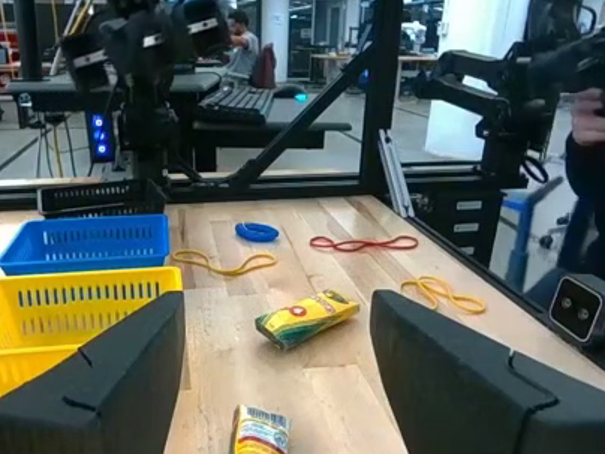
<question>The point at (355, 403) and the point at (447, 331): which one is nearer to the camera?</question>
<answer>point at (447, 331)</answer>
<question>Could you check which is nearer to the camera, the point at (436, 186) or the point at (271, 394)?</question>
<answer>point at (271, 394)</answer>
<question>So how far is the point at (447, 331) from the point at (355, 403)? Measure in meters.</question>
<answer>0.28</answer>
<question>Along the viewing direction, how far away is the point at (294, 423)? Measure in meters.</question>
<answer>0.33</answer>
<question>Q: distance between the point at (436, 186) and the point at (294, 423)? Measure in meters.</question>
<answer>0.59</answer>
<question>The point at (154, 177) and the point at (509, 399): which is further from the camera?</question>
<answer>point at (154, 177)</answer>
<question>How far does the point at (509, 399) sit from the point at (271, 394)? Measure in meters.</question>
<answer>0.30</answer>
